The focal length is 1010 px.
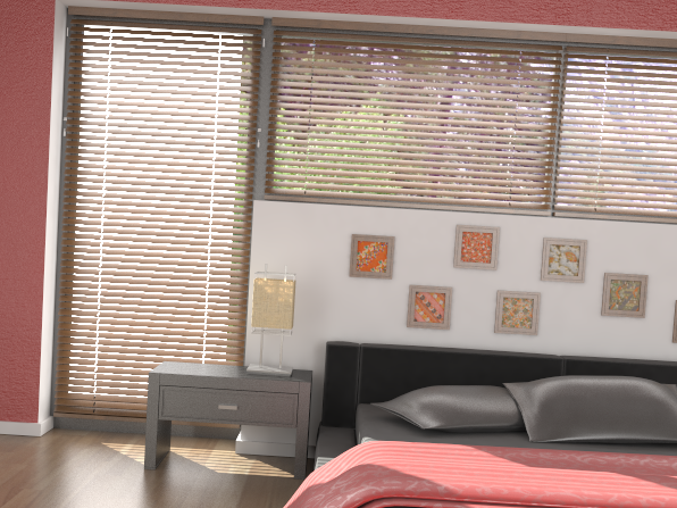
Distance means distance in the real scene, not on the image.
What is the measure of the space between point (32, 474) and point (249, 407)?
94 centimetres

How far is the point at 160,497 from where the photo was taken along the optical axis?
12.7 feet

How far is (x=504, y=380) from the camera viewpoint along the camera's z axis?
14.9 ft

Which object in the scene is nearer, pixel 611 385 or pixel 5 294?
pixel 611 385

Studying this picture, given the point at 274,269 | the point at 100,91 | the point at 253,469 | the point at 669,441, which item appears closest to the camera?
the point at 669,441

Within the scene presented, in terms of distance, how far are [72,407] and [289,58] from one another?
2061 mm

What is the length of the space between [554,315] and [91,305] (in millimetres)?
2269

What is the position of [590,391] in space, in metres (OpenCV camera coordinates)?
(1.00, 0.55, 4.02)

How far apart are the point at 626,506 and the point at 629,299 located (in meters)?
2.07

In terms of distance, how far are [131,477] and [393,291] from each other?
4.85 ft

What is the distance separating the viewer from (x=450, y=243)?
4.73 m

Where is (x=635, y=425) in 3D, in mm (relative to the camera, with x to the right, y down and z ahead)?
(1150, 665, 3910)

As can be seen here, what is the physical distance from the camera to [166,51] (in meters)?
5.05

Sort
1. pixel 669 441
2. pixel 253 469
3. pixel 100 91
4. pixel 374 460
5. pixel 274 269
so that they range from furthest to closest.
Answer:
pixel 100 91, pixel 274 269, pixel 253 469, pixel 669 441, pixel 374 460

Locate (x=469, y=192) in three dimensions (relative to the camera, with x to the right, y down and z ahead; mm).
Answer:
(647, -301, 5024)

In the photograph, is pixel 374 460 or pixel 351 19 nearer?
pixel 374 460

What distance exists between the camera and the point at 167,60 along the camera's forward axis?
16.4 feet

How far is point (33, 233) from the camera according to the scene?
15.8 ft

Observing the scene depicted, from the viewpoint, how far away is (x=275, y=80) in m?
5.03

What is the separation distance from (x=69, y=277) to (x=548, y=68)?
2575 millimetres

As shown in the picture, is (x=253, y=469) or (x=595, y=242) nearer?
(x=253, y=469)

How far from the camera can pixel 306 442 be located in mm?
4297

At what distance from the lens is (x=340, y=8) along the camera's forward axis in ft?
15.8
